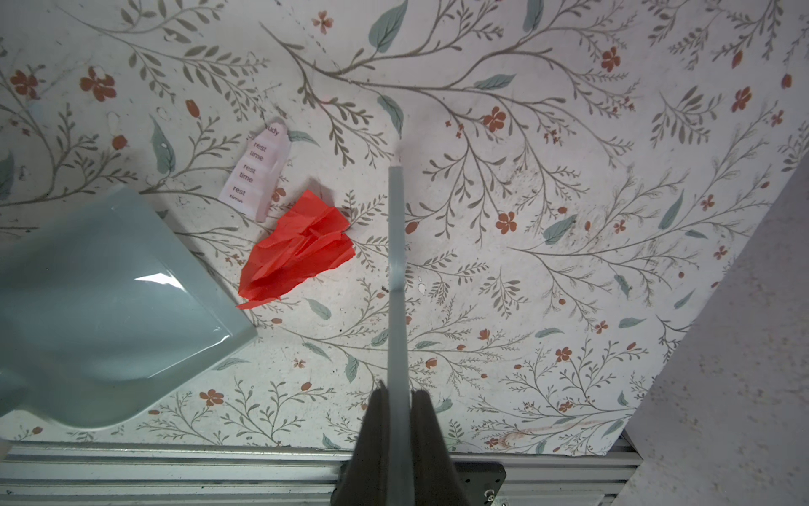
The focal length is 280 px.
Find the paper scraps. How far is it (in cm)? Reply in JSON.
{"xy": [297, 254], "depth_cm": 20.9}
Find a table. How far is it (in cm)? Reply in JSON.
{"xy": [569, 307], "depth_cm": 27.6}
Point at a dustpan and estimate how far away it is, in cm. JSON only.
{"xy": [100, 297], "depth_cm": 19.4}
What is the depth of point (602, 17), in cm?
19.1
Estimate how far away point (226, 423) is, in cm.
26.2
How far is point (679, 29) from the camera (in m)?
0.20
